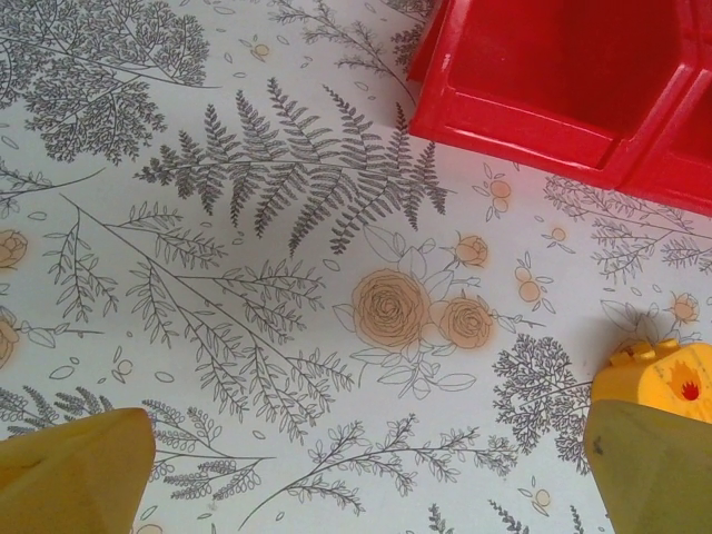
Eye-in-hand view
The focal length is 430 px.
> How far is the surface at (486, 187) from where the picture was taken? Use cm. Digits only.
25.0
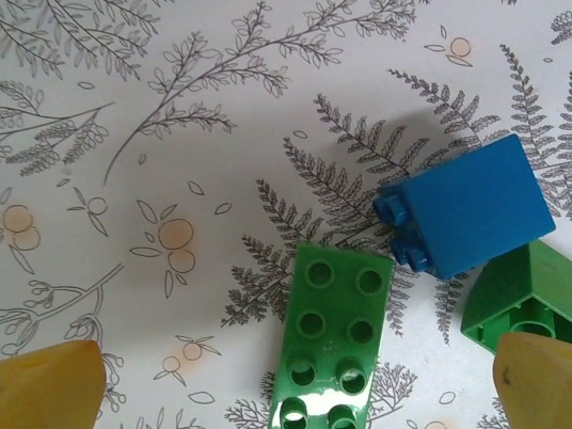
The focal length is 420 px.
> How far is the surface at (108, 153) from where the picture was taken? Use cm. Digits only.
15.1
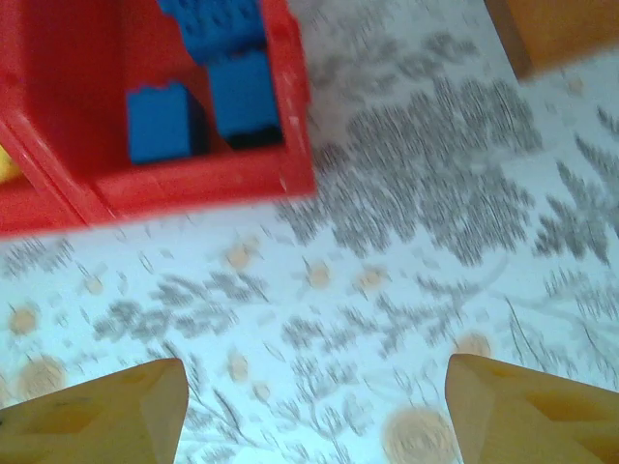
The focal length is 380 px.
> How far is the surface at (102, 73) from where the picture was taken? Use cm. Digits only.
20.8
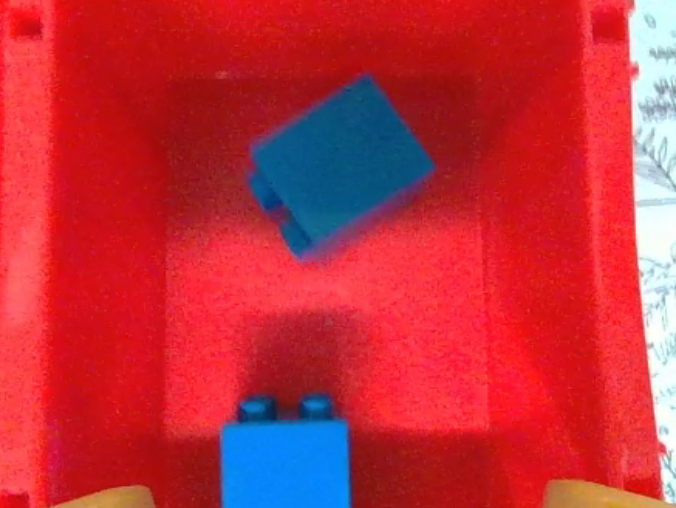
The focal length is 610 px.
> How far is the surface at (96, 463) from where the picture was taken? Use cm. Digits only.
12.7
